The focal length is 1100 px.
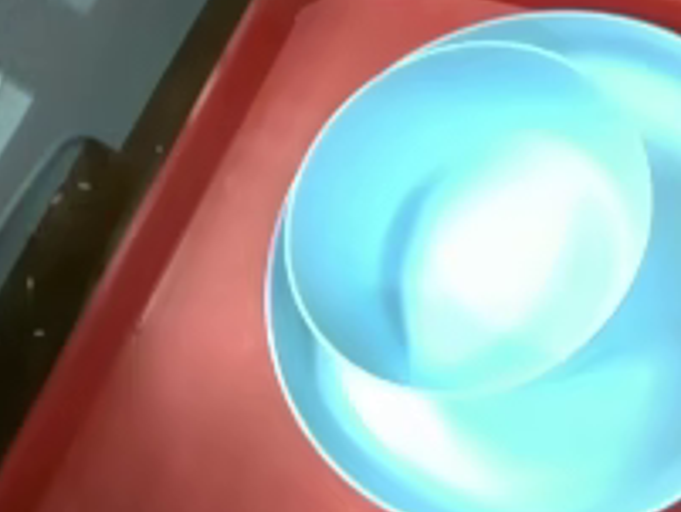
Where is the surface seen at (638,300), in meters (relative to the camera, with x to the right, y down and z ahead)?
(0.096, 0.014, 0.356)

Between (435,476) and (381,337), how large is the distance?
0.166 feet

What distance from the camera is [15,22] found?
0.399 m

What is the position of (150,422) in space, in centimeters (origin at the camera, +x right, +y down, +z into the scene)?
(-7.2, 6.2, 42.2)

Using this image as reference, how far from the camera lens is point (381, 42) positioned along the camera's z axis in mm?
440

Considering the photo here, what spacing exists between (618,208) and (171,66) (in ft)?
0.685

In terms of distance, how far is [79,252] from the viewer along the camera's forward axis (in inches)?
18.09

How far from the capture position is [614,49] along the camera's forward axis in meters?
0.380

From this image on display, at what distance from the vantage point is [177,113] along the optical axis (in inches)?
18.29

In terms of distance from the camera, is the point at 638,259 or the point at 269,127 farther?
the point at 269,127

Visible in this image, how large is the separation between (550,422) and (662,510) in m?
0.047

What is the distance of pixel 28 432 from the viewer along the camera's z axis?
1.406 feet

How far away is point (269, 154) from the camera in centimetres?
44.3

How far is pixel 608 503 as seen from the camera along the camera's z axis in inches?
13.28

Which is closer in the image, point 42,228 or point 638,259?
point 638,259

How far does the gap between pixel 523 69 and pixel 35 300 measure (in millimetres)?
225

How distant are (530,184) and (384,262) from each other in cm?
5.8

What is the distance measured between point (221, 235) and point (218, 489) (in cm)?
10.0

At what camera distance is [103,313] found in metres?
0.437

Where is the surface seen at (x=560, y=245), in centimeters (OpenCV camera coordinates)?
(7.5, -0.4, 37.5)
